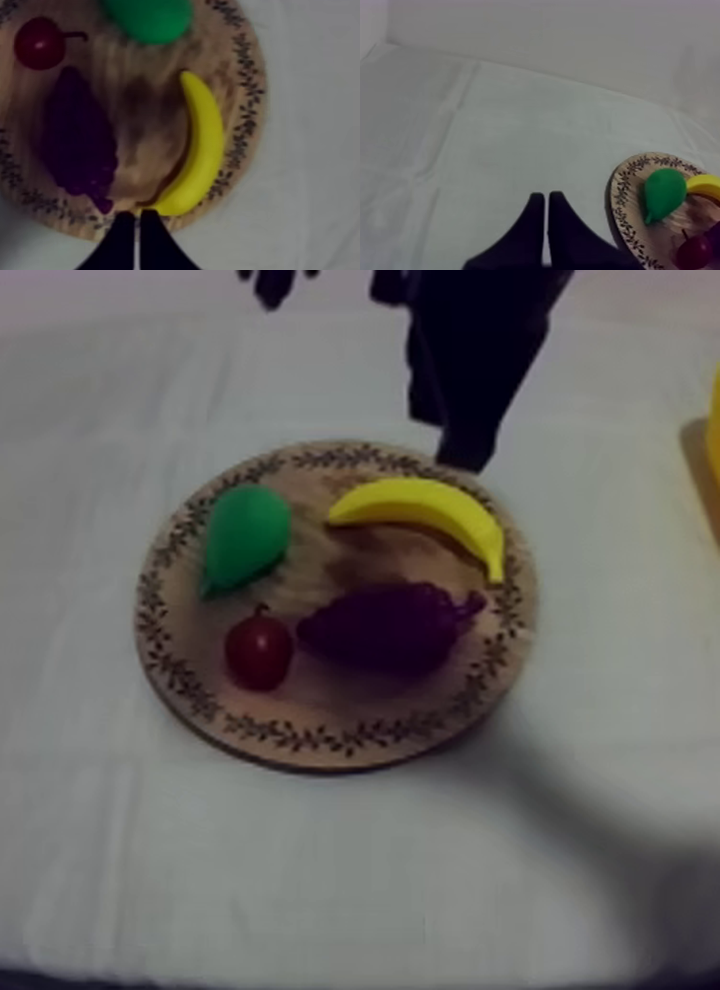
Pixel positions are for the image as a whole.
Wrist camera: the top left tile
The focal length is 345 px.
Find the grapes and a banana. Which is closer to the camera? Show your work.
Grapes: pixel (76, 141), depth ≈ 27.4 cm
Banana: pixel (199, 146), depth ≈ 31.4 cm
Depths: 27.4 < 31.4
Closer to the camera: grapes
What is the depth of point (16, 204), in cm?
30.2
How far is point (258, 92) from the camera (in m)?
0.345
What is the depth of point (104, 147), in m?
0.281
